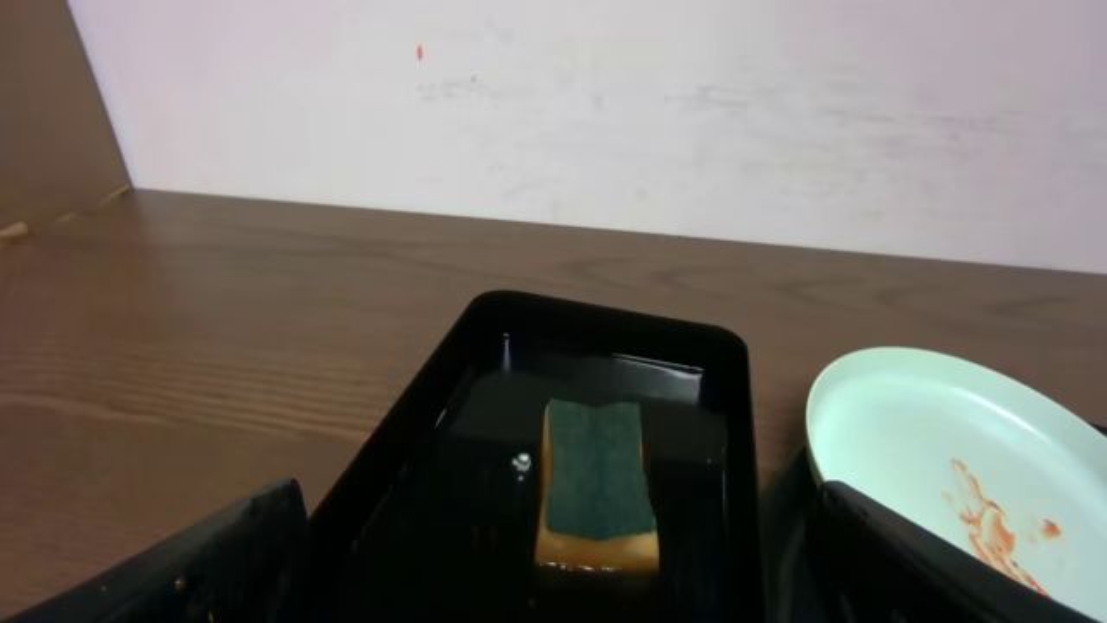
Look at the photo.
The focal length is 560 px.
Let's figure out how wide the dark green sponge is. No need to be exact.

2 inches

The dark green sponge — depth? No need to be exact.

10 inches

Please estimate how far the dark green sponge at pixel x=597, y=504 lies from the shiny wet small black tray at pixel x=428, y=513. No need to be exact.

3 inches

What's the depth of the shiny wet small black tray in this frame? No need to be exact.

11 inches

